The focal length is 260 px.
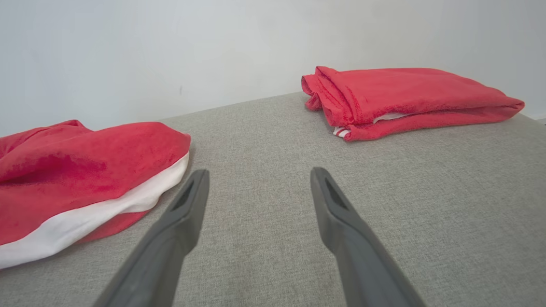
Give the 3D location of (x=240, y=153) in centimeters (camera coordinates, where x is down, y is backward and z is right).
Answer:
(0.0, -28.0, -3.5)

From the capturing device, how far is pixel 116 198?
0.210 metres

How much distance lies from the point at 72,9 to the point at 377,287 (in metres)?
0.669

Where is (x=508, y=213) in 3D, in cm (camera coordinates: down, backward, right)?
(4.3, -17.7, 17.2)

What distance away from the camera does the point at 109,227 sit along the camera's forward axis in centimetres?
20.5

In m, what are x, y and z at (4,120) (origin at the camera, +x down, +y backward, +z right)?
(-0.079, -0.563, -0.630)

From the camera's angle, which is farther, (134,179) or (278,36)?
(278,36)

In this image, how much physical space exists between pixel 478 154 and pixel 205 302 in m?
0.265

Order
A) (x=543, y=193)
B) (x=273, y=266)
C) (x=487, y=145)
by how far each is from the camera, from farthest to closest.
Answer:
(x=487, y=145)
(x=543, y=193)
(x=273, y=266)

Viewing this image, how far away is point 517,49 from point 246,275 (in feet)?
2.734

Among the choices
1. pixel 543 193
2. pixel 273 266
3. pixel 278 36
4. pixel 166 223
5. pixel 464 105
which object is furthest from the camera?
pixel 278 36

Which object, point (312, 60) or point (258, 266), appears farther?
point (312, 60)

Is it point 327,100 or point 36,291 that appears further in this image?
point 327,100

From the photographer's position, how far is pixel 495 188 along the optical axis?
0.647 ft

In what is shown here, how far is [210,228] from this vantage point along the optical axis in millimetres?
199

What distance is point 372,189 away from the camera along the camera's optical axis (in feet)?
0.699

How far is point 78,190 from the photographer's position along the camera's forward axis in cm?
20.9

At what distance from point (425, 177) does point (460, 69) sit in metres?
0.570

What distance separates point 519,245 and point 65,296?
0.311 metres

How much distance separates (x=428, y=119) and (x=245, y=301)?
10.01 inches

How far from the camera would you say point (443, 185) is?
0.677ft

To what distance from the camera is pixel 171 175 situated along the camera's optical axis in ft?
0.779

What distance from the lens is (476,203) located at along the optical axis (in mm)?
188
